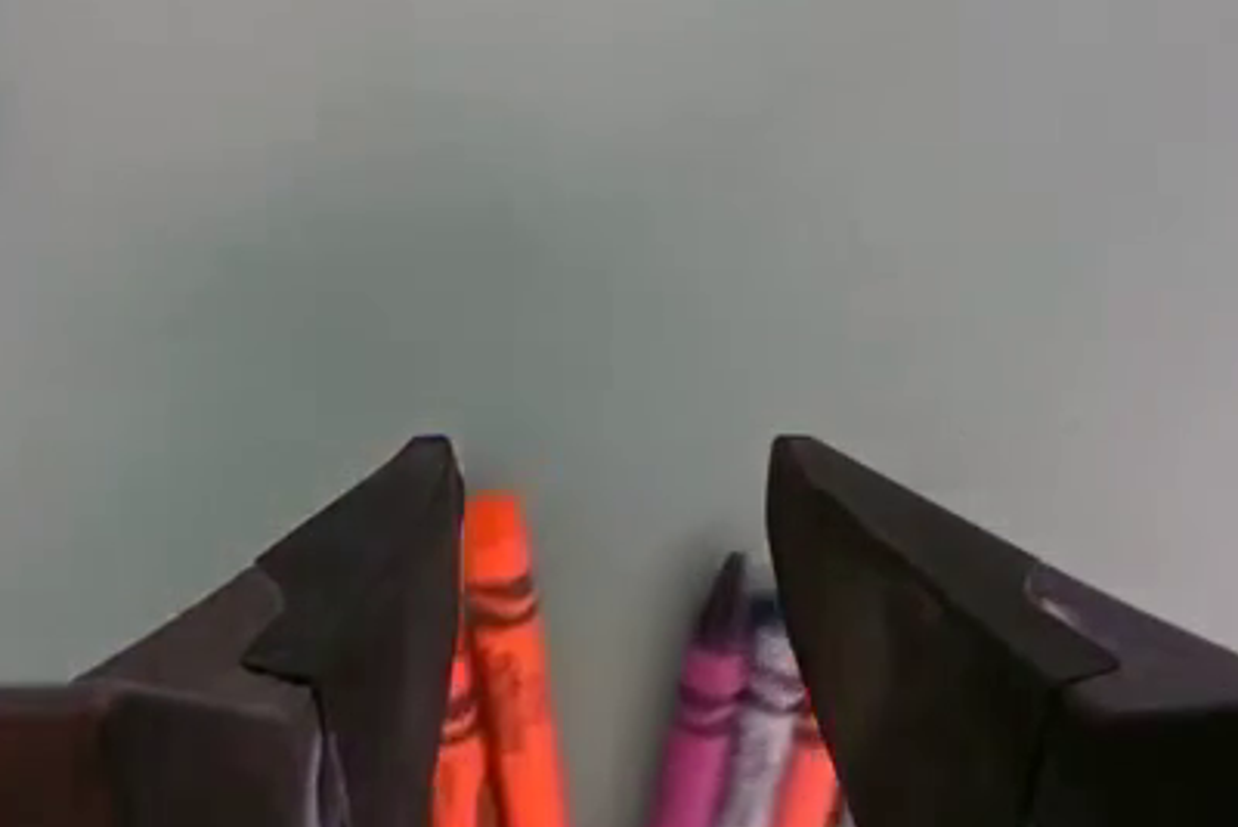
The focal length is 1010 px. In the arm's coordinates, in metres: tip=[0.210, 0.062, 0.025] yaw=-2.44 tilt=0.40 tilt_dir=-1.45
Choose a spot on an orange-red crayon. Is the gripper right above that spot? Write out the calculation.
Orange-red crayon: pixel (462, 797)
Where the gripper would land: (522, 431)
Error right in the picture: about -0.011 m
Error up in the picture: about -0.055 m
Picture right, in the arm's axes = (cos(yaw), sin(yaw)) = (cos(-2.44), sin(-2.44)) = (-0.764, -0.645)
Picture up, in the arm's axes = (-sin(yaw), cos(yaw)) = (0.645, -0.764)
Move = error right * picture right + error up * picture up = -0.011 * (-0.764, -0.645) + (-0.055) * (0.645, -0.764) = (-0.027, 0.049) m
Goal = tip + move = (0.210, 0.062) + (-0.027, 0.049) = (0.183, 0.111) m
Length of the move = sqrt((-0.027)^2 + 0.049^2) = 0.056 m
Lined up (within 0.02 m)? 0.056 >= 0.02, so no
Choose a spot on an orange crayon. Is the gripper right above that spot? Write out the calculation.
Orange crayon: pixel (502, 608)
Where the gripper would land: (522, 431)
Error right in the picture: about -0.005 m
Error up in the picture: about -0.026 m
Picture right, in the arm's axes = (cos(yaw), sin(yaw)) = (cos(-2.44), sin(-2.44)) = (-0.764, -0.645)
Picture up, in the arm's axes = (-sin(yaw), cos(yaw)) = (0.645, -0.764)
Move = error right * picture right + error up * picture up = -0.005 * (-0.764, -0.645) + (-0.026) * (0.645, -0.764) = (-0.013, 0.023) m
Goal = tip + move = (0.210, 0.062) + (-0.013, 0.023) = (0.197, 0.085) m
Length of the move = sqrt((-0.013)^2 + 0.023^2) = 0.026 m
Lined up (within 0.02 m)? 0.026 >= 0.02, so no
